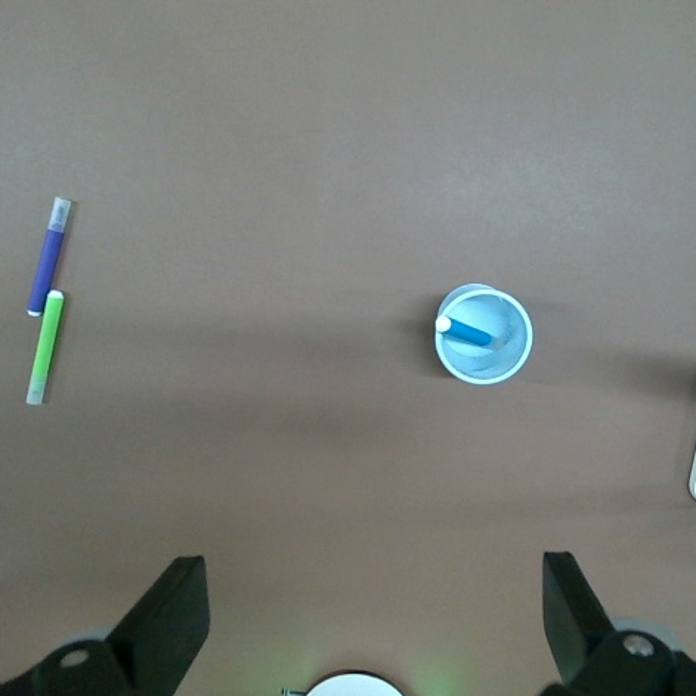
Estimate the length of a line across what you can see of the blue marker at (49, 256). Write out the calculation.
Real span ~ 13.1 cm
Edges: (34, 316), (64, 198)
Span in the image = sqrt((64 - 34)**2 + (316 - 198)**2) = 122 px
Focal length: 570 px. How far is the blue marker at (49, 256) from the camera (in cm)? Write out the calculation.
Depth = focal length * real span / span in the image = 570 * 13.1 / 122 = 61.2 cm
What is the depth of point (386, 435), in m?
0.65
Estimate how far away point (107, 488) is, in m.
0.67
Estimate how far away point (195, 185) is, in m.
0.60
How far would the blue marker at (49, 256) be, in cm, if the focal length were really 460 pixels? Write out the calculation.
Depth = focal length * real span / span in the image = 460 * 13.1 / 122 = 49.4 cm
